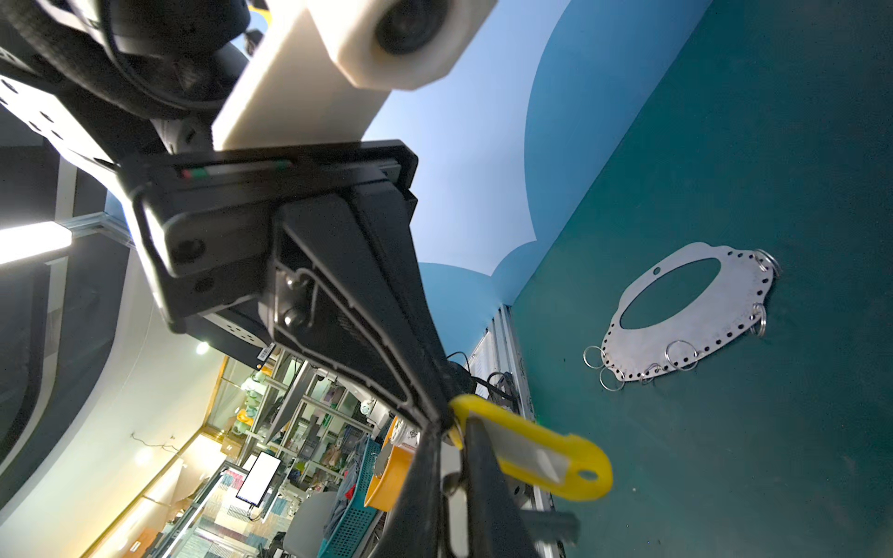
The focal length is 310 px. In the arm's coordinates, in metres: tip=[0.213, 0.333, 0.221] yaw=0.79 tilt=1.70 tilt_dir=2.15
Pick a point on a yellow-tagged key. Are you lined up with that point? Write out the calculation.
Yellow-tagged key: at (563, 463)
Spot straight below the gripper: (446, 433)
Error right in the picture ≈ 0.019 m
Error up in the picture ≈ -0.015 m
Picture right, in the arm's axes = (cos(yaw), sin(yaw)) = (cos(0.79), sin(0.79)) = (0.704, 0.710)
Picture up, in the arm's axes = (-sin(yaw), cos(yaw)) = (-0.710, 0.704)
Move = error right × picture right + error up × picture up = 0.019 × (0.704, 0.710) + (-0.015) × (-0.710, 0.704) = (0.024, 0.003) m
New position = tip + move = (0.213, 0.333) + (0.024, 0.003) = (0.237, 0.336) m
Distance to move = √(0.024² + 0.003²) = 0.024 m
Lined up (within 0.02 m)? 0.024 ≥ 0.02, so no
